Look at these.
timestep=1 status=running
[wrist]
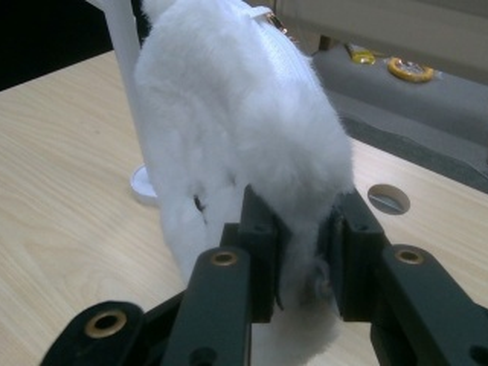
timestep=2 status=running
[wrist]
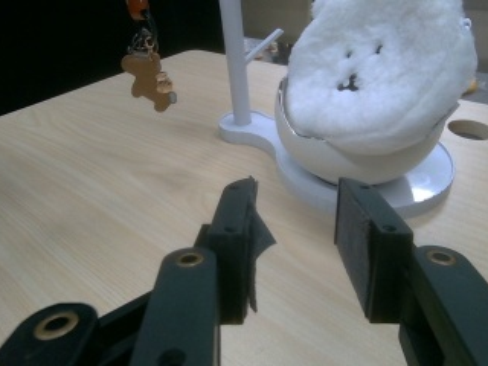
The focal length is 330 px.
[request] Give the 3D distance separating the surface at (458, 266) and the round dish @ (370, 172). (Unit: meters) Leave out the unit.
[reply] 0.182
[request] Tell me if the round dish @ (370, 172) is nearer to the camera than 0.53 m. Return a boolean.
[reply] true
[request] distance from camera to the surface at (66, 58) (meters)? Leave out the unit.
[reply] 0.675
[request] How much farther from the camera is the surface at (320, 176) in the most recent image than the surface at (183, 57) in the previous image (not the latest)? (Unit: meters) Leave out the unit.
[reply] 0.161
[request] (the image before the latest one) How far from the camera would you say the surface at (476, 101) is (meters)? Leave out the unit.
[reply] 1.890
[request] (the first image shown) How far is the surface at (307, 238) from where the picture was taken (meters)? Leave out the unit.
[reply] 0.088
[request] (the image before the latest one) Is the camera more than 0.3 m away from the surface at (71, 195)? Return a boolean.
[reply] true
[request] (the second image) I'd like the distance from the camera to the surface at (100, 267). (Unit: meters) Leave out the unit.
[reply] 0.252
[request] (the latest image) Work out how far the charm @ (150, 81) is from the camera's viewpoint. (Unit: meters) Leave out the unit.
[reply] 0.303
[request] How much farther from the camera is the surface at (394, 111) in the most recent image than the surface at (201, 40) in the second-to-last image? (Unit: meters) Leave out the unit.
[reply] 0.085
